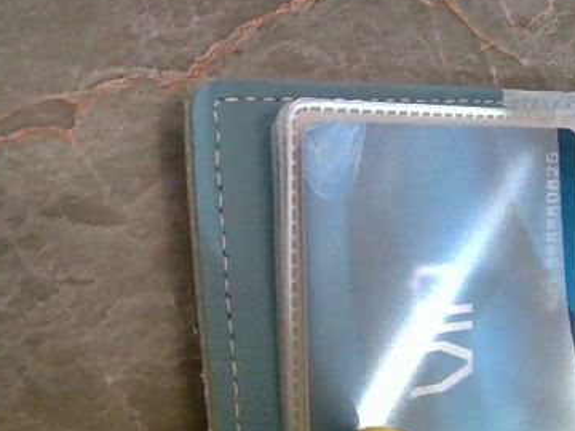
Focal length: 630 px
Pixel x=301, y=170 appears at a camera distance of 0.09 meters.
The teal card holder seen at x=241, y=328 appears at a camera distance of 0.09 meters.
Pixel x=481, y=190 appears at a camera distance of 0.10 meters.
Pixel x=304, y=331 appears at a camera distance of 0.09 meters.
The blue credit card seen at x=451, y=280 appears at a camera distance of 0.10 meters.
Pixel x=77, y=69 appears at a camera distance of 0.09 meters.
